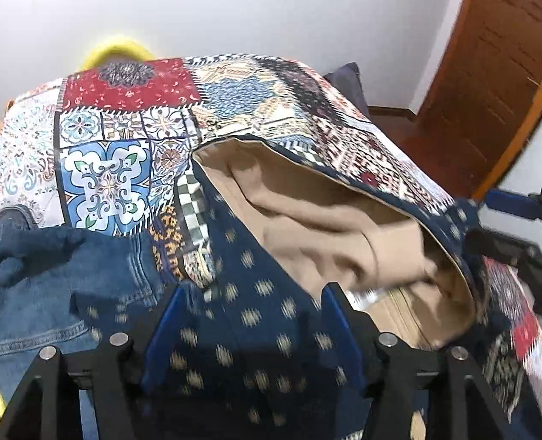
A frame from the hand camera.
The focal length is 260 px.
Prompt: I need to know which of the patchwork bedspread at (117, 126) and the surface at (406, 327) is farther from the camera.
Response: patchwork bedspread at (117, 126)

